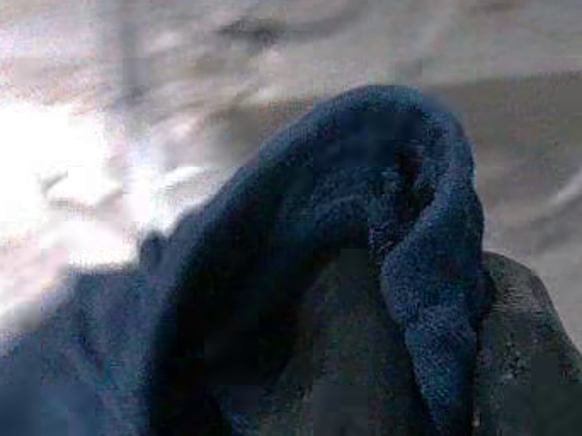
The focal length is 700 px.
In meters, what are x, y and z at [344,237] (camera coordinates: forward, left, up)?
(0.082, -0.006, -0.002)

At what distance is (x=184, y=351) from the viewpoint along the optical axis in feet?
0.279

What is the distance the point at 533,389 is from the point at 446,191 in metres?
0.021

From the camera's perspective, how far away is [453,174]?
2.79 inches

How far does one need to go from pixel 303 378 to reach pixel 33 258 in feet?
3.563

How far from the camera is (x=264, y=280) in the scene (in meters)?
0.085

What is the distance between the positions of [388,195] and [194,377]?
33 millimetres

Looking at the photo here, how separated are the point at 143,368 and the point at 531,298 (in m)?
0.046

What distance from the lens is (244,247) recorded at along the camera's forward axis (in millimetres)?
84

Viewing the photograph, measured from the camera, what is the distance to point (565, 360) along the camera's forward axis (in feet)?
0.208

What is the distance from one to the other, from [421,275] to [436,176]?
0.013m

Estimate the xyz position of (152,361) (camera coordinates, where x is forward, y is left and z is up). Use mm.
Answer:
(83, 16, -17)

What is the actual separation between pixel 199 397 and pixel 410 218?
1.33 inches

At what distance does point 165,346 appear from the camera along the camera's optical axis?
0.084m

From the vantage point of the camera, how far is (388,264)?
70 millimetres

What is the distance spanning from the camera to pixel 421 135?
78 mm

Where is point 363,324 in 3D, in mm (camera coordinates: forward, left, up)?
(67, -7, -11)

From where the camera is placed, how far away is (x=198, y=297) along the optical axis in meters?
0.084
